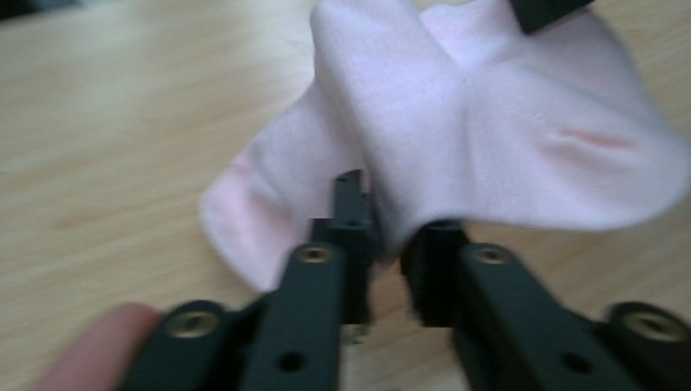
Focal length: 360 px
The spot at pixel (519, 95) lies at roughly 3.9 in from the camera.
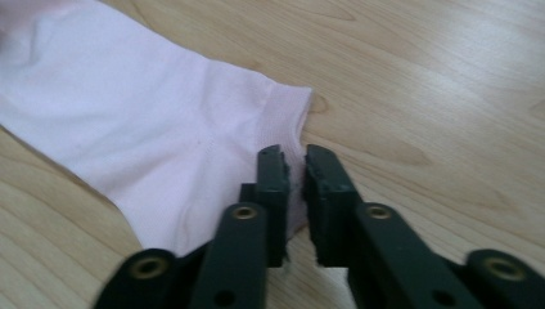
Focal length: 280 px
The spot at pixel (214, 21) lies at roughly 6.3 in from the camera.
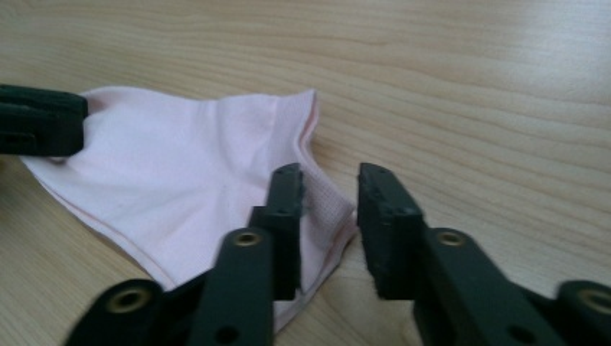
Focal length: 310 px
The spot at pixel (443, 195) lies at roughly 4.8 in from the camera.
